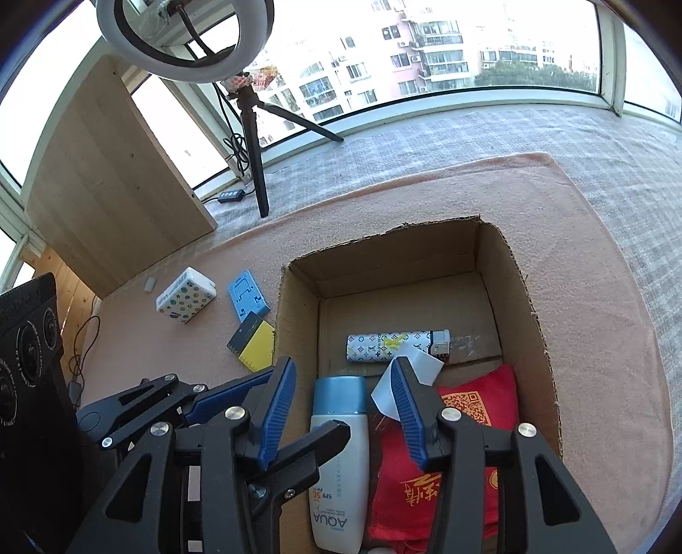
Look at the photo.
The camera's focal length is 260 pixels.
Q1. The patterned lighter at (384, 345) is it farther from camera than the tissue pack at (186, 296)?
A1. Nope.

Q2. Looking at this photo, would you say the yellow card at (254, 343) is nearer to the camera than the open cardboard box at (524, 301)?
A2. Nope.

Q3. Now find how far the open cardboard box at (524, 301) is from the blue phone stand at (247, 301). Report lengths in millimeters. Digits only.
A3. 270

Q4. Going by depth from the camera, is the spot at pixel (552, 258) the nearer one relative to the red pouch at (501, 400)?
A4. Nope.

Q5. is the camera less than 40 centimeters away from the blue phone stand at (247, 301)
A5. Yep.

